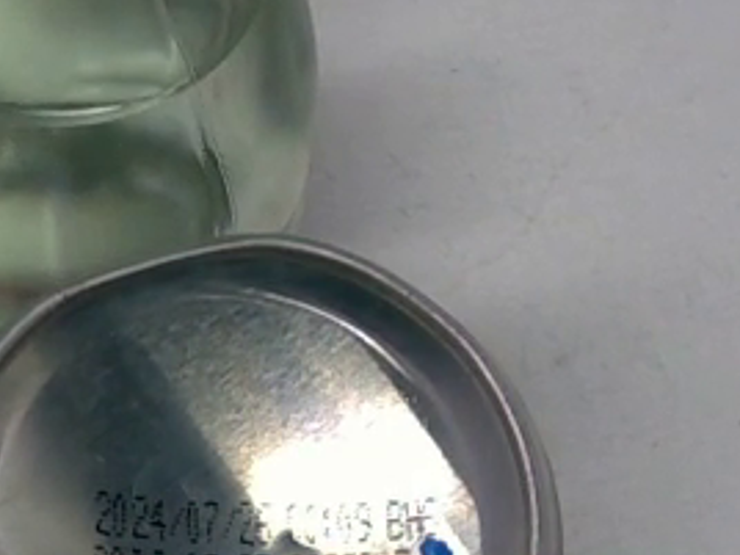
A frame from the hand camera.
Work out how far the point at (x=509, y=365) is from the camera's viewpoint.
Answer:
0.249 m.
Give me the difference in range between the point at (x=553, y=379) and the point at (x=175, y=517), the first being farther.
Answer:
0.161 m.
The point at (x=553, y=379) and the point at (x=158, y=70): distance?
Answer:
0.160 m.
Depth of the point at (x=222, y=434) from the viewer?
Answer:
0.093 m.
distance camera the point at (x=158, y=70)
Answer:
0.108 m.
